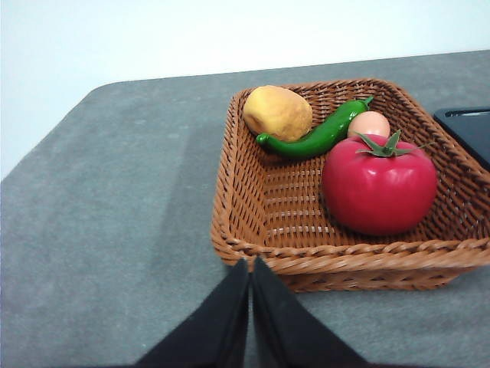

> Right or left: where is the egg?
right
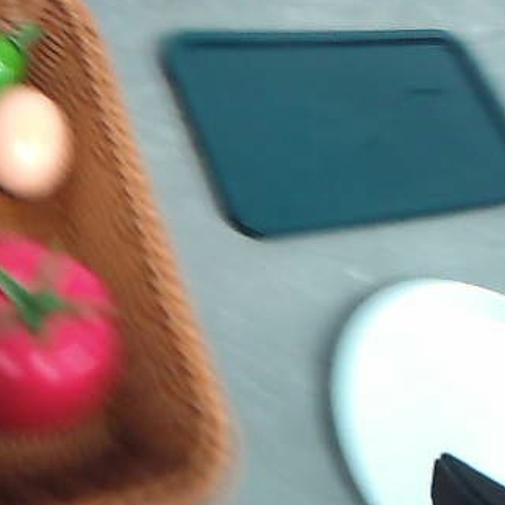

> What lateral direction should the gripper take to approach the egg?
left
